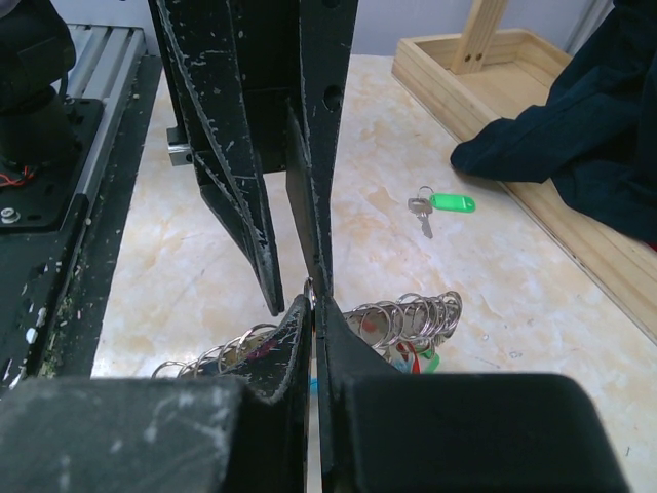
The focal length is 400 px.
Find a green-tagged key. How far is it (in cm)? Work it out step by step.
Position in the image: (441, 200)
Opposite edges: (430, 200), (475, 205)
Span in pixels = √((475 - 430)² + (205 - 200)²) = 45 px
Physical span ≈ 4.8 cm
Distance = focal length · physical span / span in pixels = 400 · 4.8 / 45 = 42.7 cm
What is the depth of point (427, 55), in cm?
52.1
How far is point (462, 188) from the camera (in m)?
0.44
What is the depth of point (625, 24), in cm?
41.5
